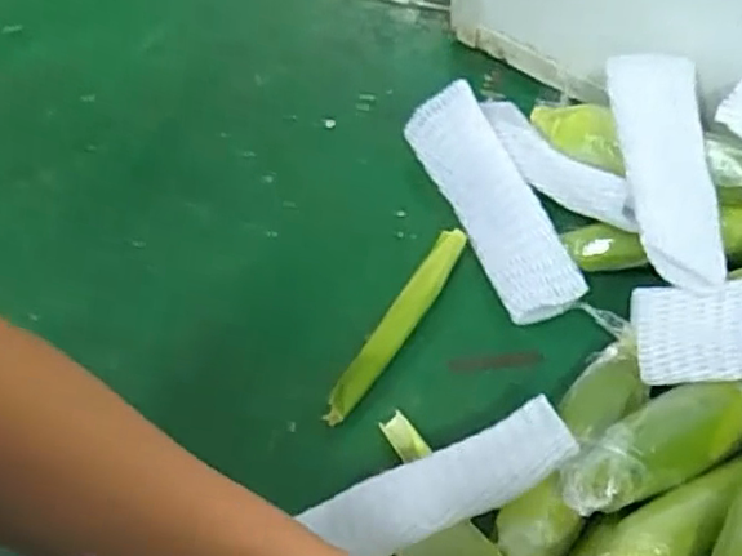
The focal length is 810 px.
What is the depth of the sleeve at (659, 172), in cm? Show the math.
Edge pixels: (645, 54), (688, 289)
Physical size: about 17.1 cm
Size in the image = sqrt((688 - 645)^2 + (289 - 54)^2) = 239 px
Distance from the camera = focal length * physical size / size in the image = 810 * 17.1 / 239 = 58.0 cm
